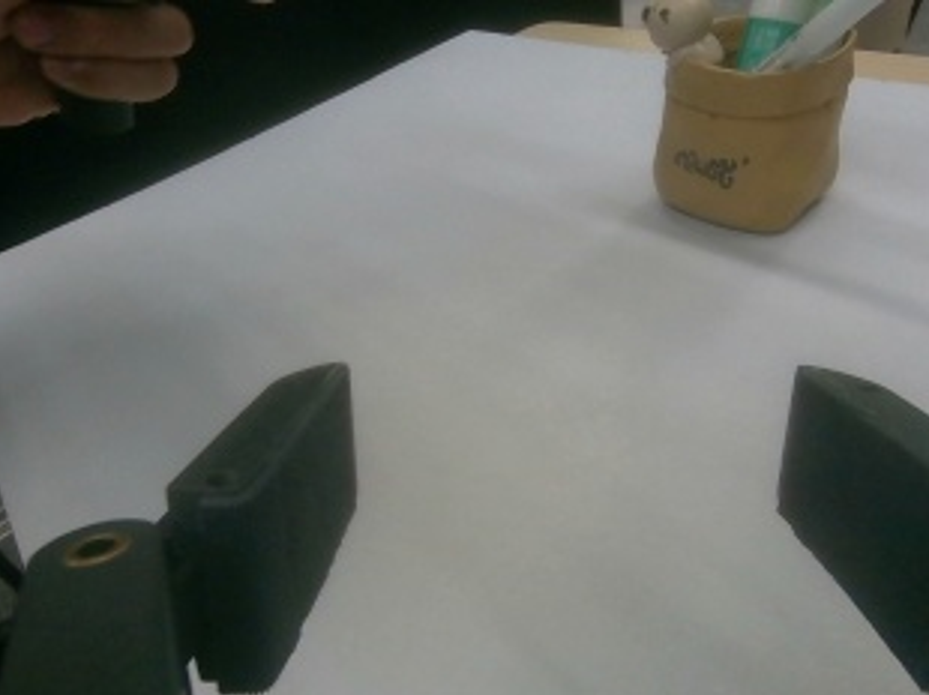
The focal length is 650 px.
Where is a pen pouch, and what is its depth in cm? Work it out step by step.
Pixel: (750, 127)
Endpoints: (664, 111), (836, 136)
Apparent size = √((836 − 664)² + (136 − 111)²) = 174 px
Actual size ≈ 7.5 cm
Distance from the camera = focal length × actual size ÷ apparent size = 650 × 7.5 ÷ 174 = 28.0 cm
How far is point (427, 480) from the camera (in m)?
0.236
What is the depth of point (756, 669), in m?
0.169
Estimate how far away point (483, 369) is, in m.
0.274
